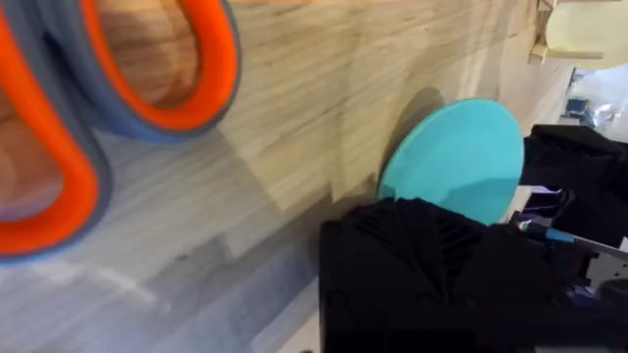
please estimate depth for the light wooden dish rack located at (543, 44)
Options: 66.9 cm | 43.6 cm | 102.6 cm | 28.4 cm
43.6 cm
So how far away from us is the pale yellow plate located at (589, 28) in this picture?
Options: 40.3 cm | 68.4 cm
40.3 cm
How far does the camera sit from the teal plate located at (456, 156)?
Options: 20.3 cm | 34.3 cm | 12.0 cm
20.3 cm
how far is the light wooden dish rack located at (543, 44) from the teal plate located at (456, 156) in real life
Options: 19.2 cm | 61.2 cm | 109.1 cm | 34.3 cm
34.3 cm
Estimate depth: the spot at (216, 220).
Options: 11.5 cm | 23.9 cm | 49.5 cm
11.5 cm
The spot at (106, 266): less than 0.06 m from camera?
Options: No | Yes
No
